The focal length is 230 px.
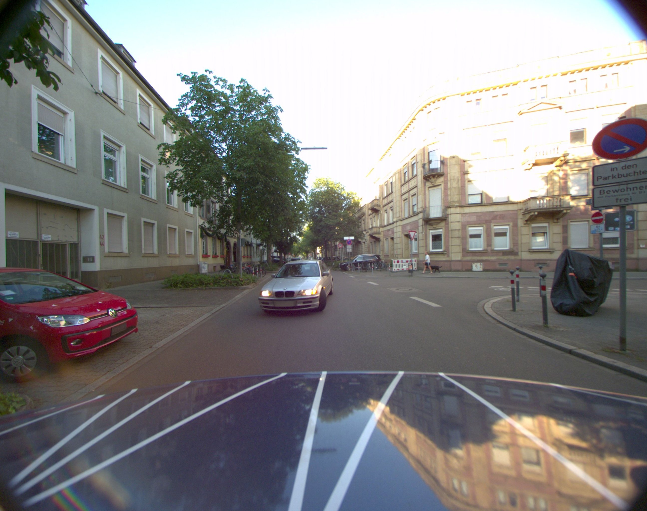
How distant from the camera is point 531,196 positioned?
16.3 m

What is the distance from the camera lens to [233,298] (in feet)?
31.8

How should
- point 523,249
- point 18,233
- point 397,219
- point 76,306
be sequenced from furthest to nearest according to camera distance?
point 397,219
point 523,249
point 18,233
point 76,306

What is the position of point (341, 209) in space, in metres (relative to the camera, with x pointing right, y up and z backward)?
(2.57, 7.52, -35.23)

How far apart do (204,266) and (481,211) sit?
23.6 meters

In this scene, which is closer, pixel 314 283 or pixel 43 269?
pixel 314 283

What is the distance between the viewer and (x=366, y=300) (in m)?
8.24

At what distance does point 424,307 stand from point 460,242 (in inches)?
520

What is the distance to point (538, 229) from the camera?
1632 cm

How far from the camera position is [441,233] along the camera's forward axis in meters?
18.4

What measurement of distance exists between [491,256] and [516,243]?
1.87 metres

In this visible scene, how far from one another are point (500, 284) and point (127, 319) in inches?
574

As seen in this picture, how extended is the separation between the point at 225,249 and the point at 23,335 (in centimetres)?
2598

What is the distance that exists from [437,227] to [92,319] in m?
19.8

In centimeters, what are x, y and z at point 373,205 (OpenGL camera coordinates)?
(648, 686, -2998)

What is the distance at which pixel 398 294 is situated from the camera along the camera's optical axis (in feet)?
30.8

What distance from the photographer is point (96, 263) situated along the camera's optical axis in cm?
1031

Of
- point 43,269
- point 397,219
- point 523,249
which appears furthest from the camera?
point 397,219

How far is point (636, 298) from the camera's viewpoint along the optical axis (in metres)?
7.64

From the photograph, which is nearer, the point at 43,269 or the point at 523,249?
the point at 43,269

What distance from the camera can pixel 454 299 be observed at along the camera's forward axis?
27.1ft

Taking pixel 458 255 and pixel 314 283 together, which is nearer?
pixel 314 283

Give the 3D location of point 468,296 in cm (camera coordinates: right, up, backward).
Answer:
(560, -150, -887)
